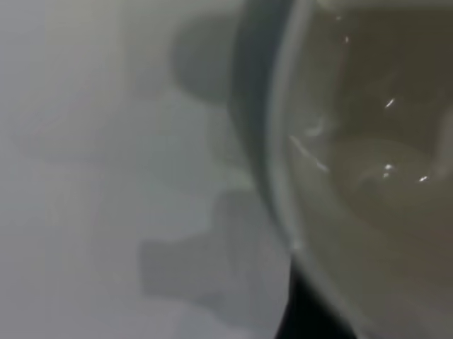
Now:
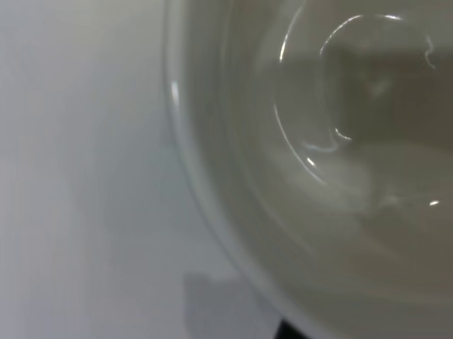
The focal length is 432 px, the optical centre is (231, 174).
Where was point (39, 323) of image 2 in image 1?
out of view
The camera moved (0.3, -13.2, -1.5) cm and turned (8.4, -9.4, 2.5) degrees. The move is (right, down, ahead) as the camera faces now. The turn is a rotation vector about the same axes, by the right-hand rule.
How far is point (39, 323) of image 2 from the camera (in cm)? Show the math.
In image 1: out of view, so can't triangulate
Depth by eye ≈ 19.6 cm
